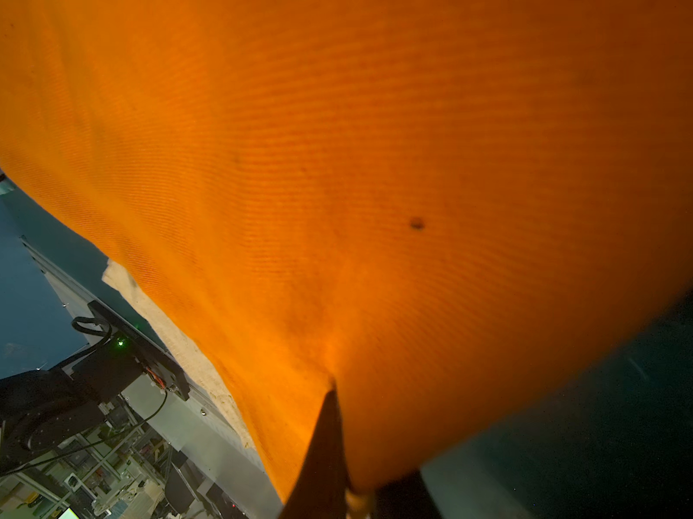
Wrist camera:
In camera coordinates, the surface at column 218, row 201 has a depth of 83 mm.
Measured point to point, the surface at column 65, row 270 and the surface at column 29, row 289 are 185 mm apart.
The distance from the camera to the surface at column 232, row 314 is 112 mm.
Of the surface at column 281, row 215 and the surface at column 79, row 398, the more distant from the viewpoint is the surface at column 79, row 398.
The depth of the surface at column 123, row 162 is 113 mm.
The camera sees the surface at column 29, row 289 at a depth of 530 mm.
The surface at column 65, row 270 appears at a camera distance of 439 mm.
